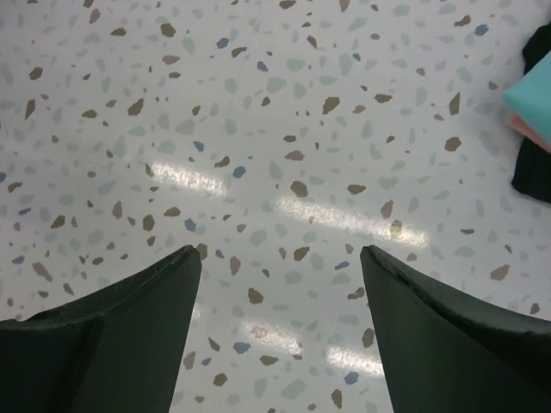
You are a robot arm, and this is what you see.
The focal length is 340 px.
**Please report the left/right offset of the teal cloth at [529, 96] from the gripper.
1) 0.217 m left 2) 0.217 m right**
2) 0.217 m right

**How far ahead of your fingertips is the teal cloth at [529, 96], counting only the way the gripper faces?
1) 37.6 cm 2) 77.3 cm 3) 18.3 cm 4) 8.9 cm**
3) 18.3 cm

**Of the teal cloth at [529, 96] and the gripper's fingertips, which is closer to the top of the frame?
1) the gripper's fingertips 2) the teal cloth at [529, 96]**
2) the teal cloth at [529, 96]

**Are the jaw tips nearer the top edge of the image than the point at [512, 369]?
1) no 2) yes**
2) yes

